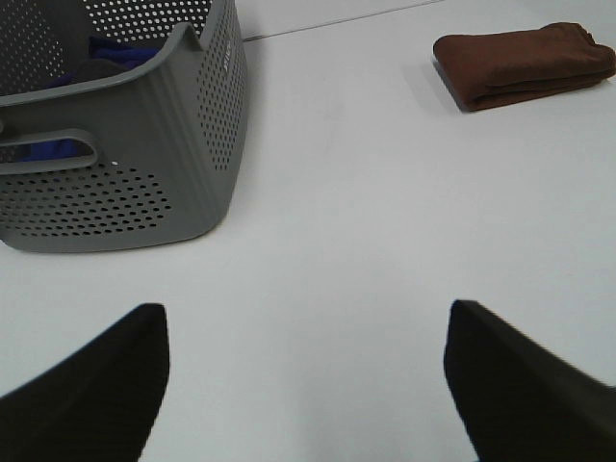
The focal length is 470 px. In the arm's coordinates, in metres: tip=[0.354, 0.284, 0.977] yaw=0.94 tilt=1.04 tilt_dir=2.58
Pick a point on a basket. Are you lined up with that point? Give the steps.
Basket: pixel (153, 183)
Where the gripper would land, going straight down: below the picture
Offset right in the picture ≈ -0.139 m
Offset up in the picture ≈ 0.208 m
Picture right, in the arm's axes = (cos(yaw), sin(yaw)) = (cos(0.94), sin(0.94)) = (0.590, 0.808)
Picture up, in the arm's axes = (-sin(yaw), cos(yaw)) = (-0.808, 0.590)
Move = offset right · picture right + offset up · picture up = -0.139 · (0.590, 0.808) + 0.208 · (-0.808, 0.590) = (-0.250, 0.010) m
Goal = tip + move = (0.354, 0.284) + (-0.250, 0.010) = (0.104, 0.294) m
Length of the move = √((-0.250)² + 0.010²) = 0.250 m
Lined up (within 0.02 m)? 0.250 ≥ 0.02, so no
